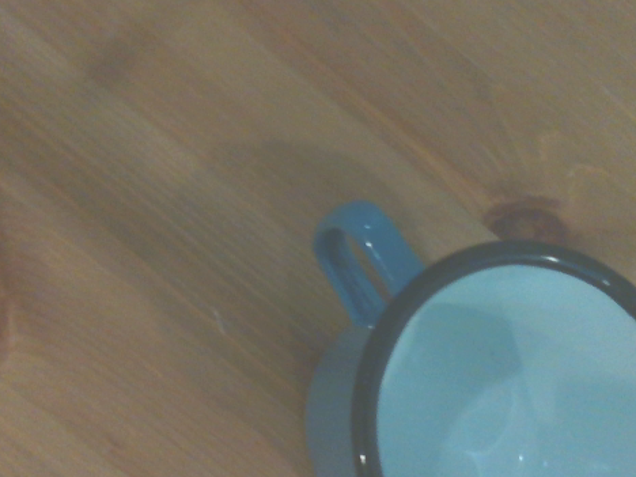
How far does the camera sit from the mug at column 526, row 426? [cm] 26.5
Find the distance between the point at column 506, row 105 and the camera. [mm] 298
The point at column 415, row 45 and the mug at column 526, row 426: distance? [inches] 5.3
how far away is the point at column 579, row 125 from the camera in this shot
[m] 0.303
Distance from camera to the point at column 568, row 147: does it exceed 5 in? yes
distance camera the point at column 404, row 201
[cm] 28.1
